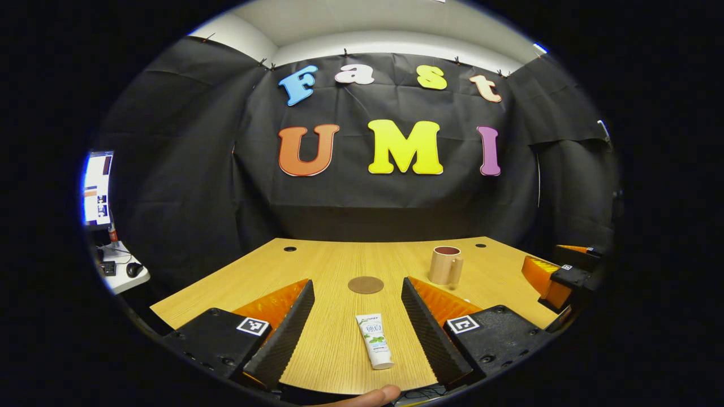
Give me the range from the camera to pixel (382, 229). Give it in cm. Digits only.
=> 77.9
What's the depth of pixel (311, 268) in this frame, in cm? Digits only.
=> 50.0
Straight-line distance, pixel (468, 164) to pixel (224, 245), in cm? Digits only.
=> 119.6
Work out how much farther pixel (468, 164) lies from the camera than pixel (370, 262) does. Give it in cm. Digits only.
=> 15.9
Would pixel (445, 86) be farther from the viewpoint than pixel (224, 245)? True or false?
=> true
